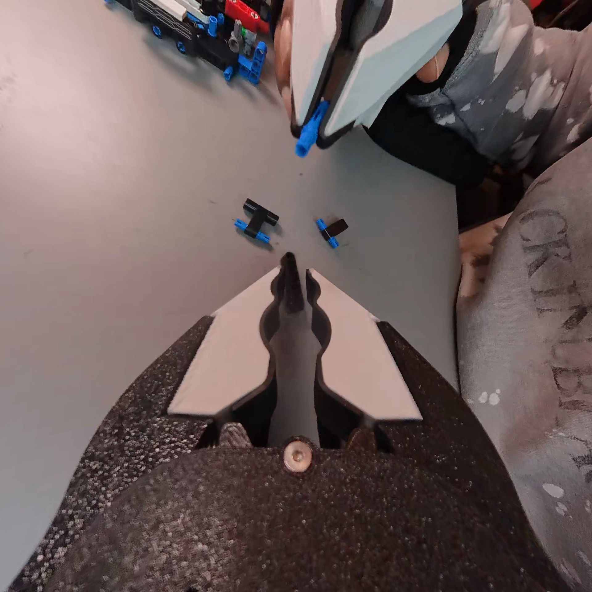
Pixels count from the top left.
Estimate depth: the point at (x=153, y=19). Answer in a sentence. The point at (x=153, y=19) lies at roughly 0.160 meters from the camera.
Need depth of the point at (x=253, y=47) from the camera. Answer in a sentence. The point at (x=253, y=47) sits 0.200 meters from the camera.
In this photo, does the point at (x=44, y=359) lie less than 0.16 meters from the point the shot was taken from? yes
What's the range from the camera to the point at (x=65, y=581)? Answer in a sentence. From the lens, the point at (x=65, y=581) is about 0.037 meters away.
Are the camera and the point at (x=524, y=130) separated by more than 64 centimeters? no
